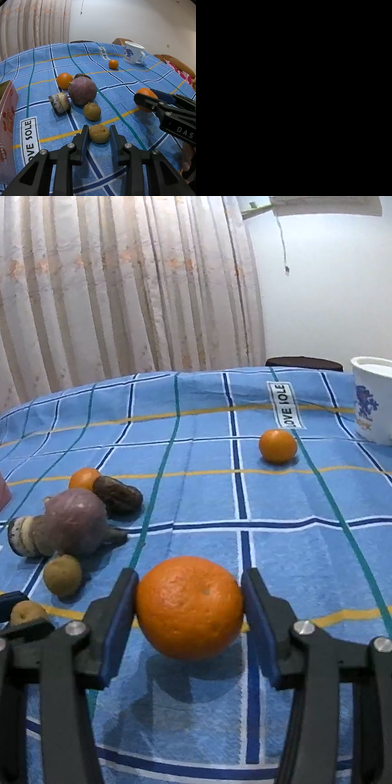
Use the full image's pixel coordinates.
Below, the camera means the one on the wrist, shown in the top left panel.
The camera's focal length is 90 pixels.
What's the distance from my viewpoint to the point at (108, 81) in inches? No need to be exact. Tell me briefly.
That's 9 in.
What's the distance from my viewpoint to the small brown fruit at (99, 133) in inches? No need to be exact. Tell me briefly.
That's 4 in.
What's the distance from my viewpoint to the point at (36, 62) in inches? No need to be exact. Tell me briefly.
That's 12 in.
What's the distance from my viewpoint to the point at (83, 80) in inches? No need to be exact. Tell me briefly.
That's 6 in.
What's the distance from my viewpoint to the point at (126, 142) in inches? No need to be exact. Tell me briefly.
That's 3 in.
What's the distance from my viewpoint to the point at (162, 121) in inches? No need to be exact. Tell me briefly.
That's 3 in.
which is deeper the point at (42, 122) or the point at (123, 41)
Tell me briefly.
The point at (123, 41) is more distant.
